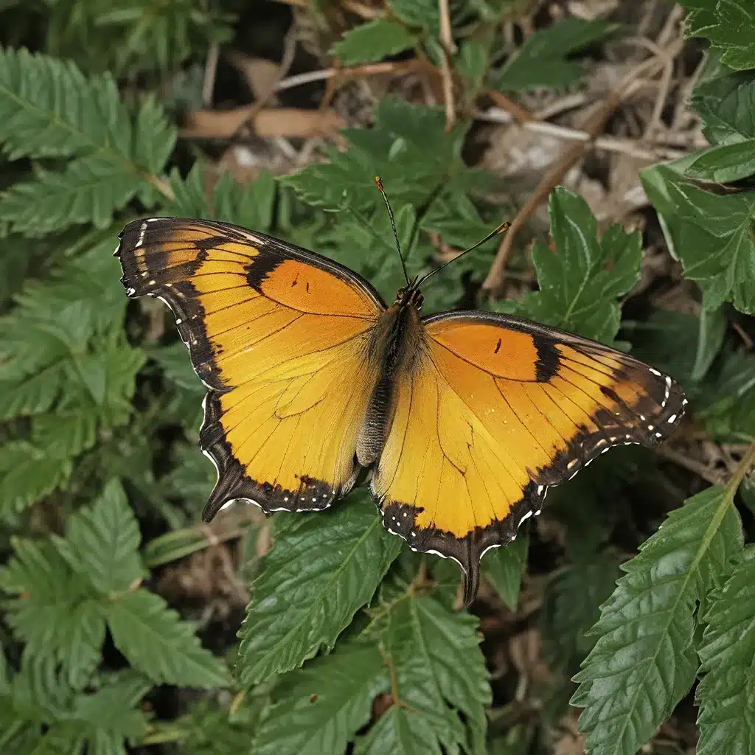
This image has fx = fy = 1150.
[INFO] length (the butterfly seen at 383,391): 2.9 inches
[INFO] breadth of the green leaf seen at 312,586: 0.5 inches
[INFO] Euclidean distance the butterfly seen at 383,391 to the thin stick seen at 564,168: 2.1 inches
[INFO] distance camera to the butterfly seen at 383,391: 6.2 inches
